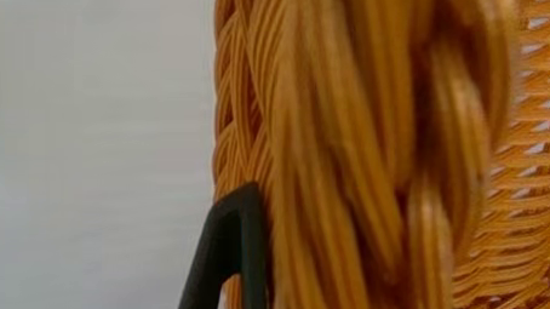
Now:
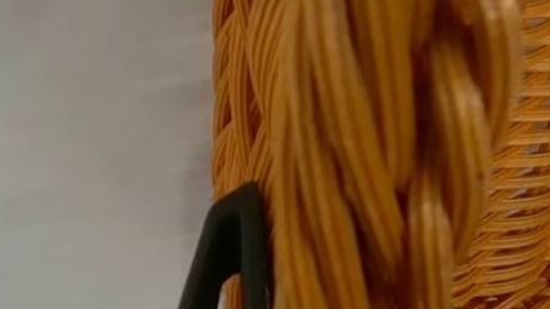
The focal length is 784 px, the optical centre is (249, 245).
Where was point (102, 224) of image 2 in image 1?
[65, 144]
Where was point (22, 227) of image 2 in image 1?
[2, 137]
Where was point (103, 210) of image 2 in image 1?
[67, 131]
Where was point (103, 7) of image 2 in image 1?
out of view
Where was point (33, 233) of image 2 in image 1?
[10, 143]
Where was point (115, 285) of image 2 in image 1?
[73, 198]
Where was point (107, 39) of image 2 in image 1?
out of view
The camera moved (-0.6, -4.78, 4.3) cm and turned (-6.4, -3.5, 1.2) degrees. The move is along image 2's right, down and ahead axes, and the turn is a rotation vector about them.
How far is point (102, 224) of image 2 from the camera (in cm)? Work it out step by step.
Same point in image 1: (65, 144)
Lens distortion: small
With the camera's turn undone = (65, 144) rotated by (6.4, 3.5, -1.2) degrees = (109, 59)
Disparity in y = 59 − 224 = -165 px
Pixels from centre = 59 − 245 = -186 px
Depth = (focal length × move down − pixels from centre × move ahead) ÷ disparity = (784 × (-4.78) − (-186) × 4.3) ÷ (-165) = (-3747.52 − (-799.8)) ÷ (-165) = -2947.72 ÷ (-165) = 17.9 cm
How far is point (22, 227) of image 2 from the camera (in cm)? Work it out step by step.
Same point in image 1: (2, 137)
Lens distortion: small
With the camera's turn undone = (2, 137) rotated by (6.4, 3.5, -1.2) degrees = (46, 53)
Disparity in y = 53 − 227 = -174 px
Pixels from centre = 53 − 245 = -192 px
Depth = (focal length × move down − pixels from centre × move ahead) ÷ disparity = (784 × (-4.78) − (-192) × 4.3) ÷ (-174) = (-3747.52 − (-825.6)) ÷ (-174) = -2921.92 ÷ (-174) = 16.8 cm
